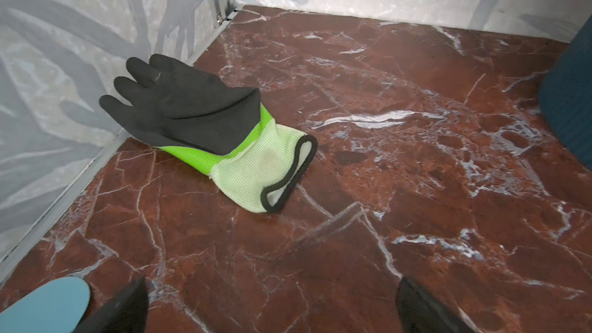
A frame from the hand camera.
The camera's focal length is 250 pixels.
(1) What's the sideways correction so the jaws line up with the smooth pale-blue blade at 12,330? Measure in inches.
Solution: 6.0 in to the left.
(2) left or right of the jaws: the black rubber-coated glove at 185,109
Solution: Left.
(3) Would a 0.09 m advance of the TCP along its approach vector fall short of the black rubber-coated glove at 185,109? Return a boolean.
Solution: True
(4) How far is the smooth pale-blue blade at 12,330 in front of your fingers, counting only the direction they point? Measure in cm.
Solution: 2.8 cm.
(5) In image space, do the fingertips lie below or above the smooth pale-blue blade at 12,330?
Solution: Above.
